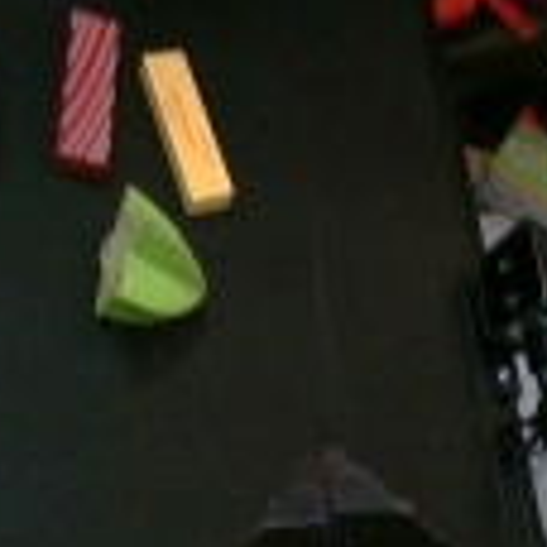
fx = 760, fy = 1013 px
How much farther off is pixel (347, 199) than pixel (88, 309)? 8.6 cm
Camera-wise, pixel (199, 458) or pixel (520, 266), which is closer? pixel (199, 458)
Estimate the distance from the camera to pixel (122, 439). 34.5 cm
Taking depth into account, what's the distance between pixel (69, 386) and pixel (184, 266)? 6.9 cm
Camera-to-pixel (184, 266) range? 36.8 cm
In this image, is pixel (69, 386) over 20 cm away from the camera? yes
For the log: distance between pixel (347, 199) and pixel (88, 309)? 16.5 cm
